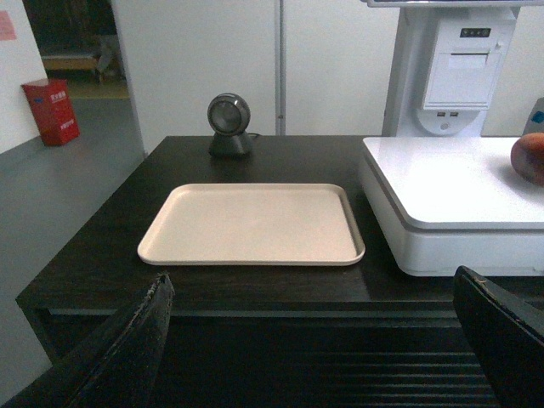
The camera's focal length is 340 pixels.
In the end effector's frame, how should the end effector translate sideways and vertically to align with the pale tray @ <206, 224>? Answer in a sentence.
Go 11.9 cm to the left and 21.3 cm down.
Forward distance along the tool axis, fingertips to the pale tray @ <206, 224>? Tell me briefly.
Something like 36.2 cm.
